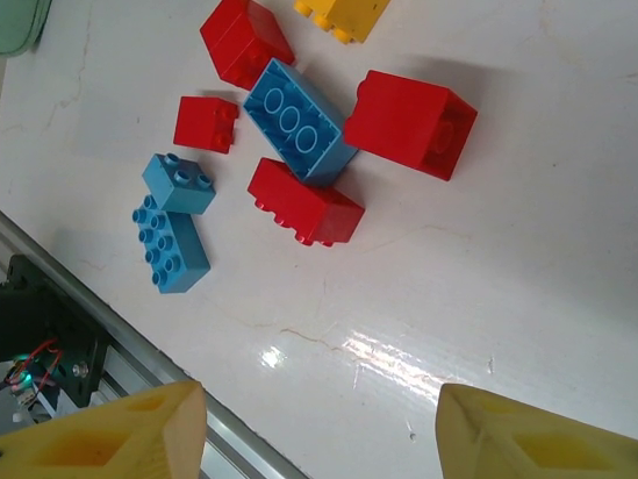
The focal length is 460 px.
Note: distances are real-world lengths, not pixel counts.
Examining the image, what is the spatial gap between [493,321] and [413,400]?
5.2cm

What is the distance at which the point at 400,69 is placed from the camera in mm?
214

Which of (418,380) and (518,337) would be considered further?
(418,380)

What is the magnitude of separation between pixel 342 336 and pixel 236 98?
0.160 m

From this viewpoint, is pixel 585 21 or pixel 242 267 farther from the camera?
pixel 242 267

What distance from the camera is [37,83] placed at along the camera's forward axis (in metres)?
0.476

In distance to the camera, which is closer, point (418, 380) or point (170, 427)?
point (170, 427)

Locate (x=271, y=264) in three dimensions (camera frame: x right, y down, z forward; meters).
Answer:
(-0.027, 0.014, 0.259)

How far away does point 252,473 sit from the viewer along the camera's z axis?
0.262 meters

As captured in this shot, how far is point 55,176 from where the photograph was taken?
440mm

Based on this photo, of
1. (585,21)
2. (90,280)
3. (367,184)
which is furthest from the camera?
(90,280)

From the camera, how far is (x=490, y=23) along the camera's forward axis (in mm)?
189

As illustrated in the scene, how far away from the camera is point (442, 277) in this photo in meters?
0.197

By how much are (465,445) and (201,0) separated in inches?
12.70

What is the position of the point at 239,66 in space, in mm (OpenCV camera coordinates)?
(-42, -92, 242)

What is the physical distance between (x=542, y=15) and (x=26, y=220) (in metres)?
0.505

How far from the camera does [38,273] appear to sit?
43.8 centimetres

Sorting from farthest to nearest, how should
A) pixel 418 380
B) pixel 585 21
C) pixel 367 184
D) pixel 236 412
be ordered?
pixel 236 412 → pixel 367 184 → pixel 418 380 → pixel 585 21

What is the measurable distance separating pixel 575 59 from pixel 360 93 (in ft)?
0.267

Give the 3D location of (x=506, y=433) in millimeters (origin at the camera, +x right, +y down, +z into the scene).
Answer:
(29, 30, 70)

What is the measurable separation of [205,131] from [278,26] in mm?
75

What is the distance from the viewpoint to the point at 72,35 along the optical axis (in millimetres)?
430

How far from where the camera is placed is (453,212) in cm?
19.6
